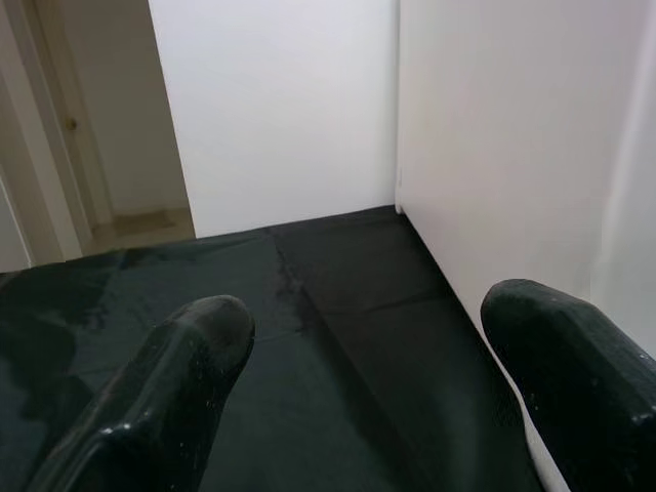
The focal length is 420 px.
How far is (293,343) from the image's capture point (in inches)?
12.28

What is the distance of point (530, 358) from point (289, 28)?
1.777 feet

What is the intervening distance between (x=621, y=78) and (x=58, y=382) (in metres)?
0.361

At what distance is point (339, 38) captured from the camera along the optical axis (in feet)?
1.755

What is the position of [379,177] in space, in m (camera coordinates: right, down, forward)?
(0.073, -0.106, 0.627)

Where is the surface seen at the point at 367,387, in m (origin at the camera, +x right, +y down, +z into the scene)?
(0.022, 0.087, 0.259)

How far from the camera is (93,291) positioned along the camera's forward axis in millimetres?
436

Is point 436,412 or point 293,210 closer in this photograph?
point 436,412

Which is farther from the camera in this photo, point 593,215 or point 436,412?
point 436,412

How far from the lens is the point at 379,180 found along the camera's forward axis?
629 millimetres

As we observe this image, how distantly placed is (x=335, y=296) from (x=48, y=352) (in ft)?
0.783

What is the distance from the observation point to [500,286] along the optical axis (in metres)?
0.097

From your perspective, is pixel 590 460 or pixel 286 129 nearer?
pixel 590 460

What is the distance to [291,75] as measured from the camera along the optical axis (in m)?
0.546

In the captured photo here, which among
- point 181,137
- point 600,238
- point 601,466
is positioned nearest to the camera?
point 601,466

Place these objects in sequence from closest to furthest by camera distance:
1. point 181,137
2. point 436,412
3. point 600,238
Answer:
point 600,238, point 436,412, point 181,137

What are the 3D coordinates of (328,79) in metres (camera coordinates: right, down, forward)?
(-0.004, -0.227, 0.555)

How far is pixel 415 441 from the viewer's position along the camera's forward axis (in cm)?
21.7

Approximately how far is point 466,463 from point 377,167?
1.561ft

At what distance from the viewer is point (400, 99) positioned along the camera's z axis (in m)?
0.555

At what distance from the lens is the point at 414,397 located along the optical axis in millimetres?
248

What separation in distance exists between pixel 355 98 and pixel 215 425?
1.800ft

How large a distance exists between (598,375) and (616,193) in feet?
0.363
